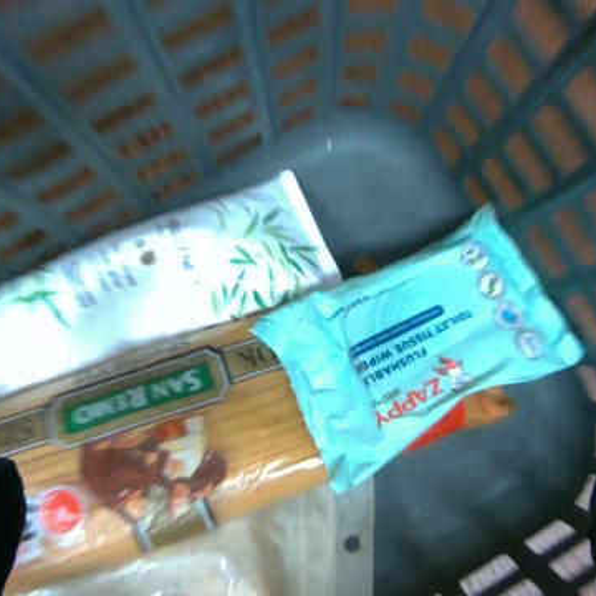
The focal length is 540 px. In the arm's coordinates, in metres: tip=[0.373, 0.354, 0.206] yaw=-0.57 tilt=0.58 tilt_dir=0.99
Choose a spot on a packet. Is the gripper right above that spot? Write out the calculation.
Packet: at (441, 328)
Spot straight below the gripper: (293, 414)
Offset right in the image: about 0.063 m
Offset up in the image: about 0.038 m
Image right, in the arm's axes = (cos(yaw), sin(yaw)) = (cos(-0.57), sin(-0.57)) = (0.842, -0.540)
Image up, in the arm's axes = (-sin(yaw), cos(yaw)) = (0.540, 0.842)
Move = offset right * image right + offset up * image up = 0.063 * (0.842, -0.540) + 0.038 * (0.540, 0.842) = (0.074, -0.002) m
Target = tip + move = (0.373, 0.354) + (0.074, -0.002) = (0.447, 0.352) m
Distance to move = sqrt(0.074^2 + (-0.002)^2) = 0.074 m
Lined up (within 0.02 m)? 0.074 >= 0.02, so no
